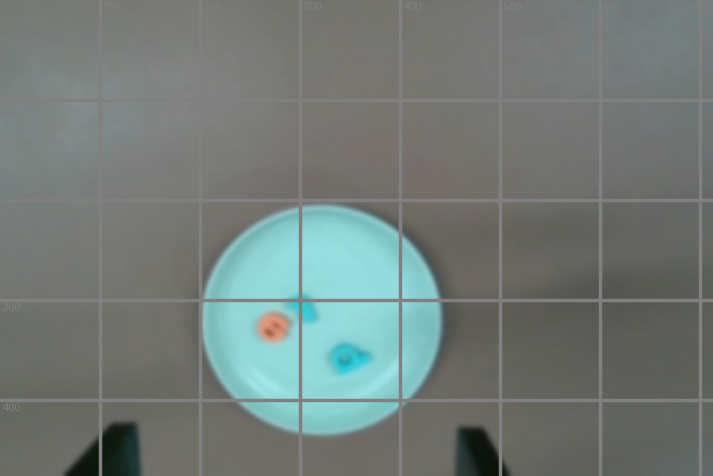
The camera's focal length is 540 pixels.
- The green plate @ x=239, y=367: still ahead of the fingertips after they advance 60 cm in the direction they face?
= No.
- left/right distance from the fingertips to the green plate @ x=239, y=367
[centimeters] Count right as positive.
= -7.3
